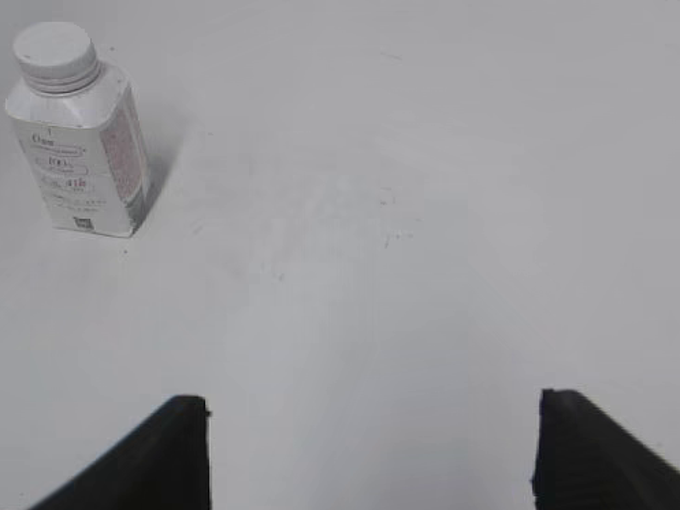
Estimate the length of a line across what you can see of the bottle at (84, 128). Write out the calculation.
True size ≈ 6.7 cm
Opposite edges: (23, 153), (135, 109)
Size in pixels = sqrt((135 - 23)^2 + (153 - 109)^2) = 120 px
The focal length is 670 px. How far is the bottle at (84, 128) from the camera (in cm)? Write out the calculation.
Depth = focal length * true size / size in pixels = 670 * 6.7 / 120 = 37.4 cm
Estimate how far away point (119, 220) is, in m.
0.435
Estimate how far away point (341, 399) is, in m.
0.388
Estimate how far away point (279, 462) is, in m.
0.364
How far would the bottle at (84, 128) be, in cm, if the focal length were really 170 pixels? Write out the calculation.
Depth = focal length * true size / size in pixels = 170 * 6.7 / 120 = 9.5 cm
